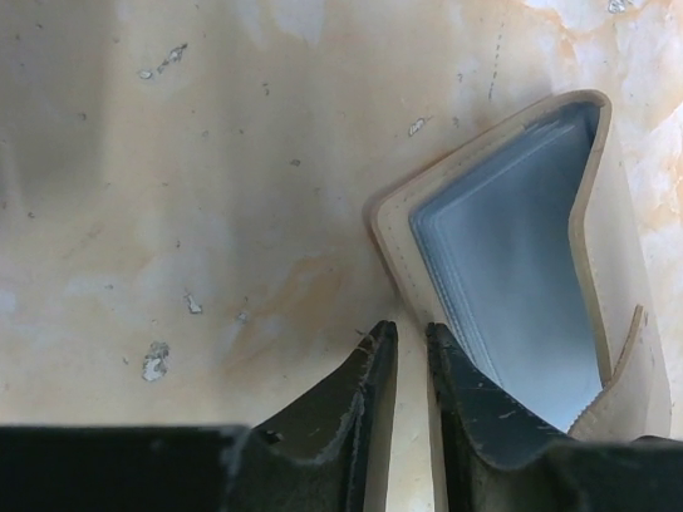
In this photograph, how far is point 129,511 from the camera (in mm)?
32

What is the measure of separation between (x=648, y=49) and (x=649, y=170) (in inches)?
1.68

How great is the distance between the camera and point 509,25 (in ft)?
0.492

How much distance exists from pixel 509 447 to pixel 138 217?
3.49 inches

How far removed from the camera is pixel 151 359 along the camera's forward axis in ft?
0.417

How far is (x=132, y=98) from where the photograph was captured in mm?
114

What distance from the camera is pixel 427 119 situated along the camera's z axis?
0.145 meters

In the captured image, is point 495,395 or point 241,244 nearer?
point 495,395

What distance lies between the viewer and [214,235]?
0.127 m

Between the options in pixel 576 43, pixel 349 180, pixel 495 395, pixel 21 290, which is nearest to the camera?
pixel 495 395

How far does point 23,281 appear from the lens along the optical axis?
113mm

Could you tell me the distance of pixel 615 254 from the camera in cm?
12.4

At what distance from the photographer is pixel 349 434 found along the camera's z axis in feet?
0.248

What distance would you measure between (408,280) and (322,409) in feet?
0.219

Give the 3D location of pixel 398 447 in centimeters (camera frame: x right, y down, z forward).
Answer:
(1.8, 5.9, 16.5)

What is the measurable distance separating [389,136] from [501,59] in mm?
43

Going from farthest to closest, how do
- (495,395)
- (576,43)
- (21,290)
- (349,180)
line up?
(576,43)
(349,180)
(21,290)
(495,395)

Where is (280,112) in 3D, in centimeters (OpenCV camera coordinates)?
(-1.4, -3.3, 12.8)

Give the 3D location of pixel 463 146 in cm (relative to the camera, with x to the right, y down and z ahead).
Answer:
(3.5, -3.1, 15.1)

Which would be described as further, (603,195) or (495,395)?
(603,195)

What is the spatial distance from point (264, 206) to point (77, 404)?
0.192 ft

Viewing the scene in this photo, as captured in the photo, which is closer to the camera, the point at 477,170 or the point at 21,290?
the point at 21,290
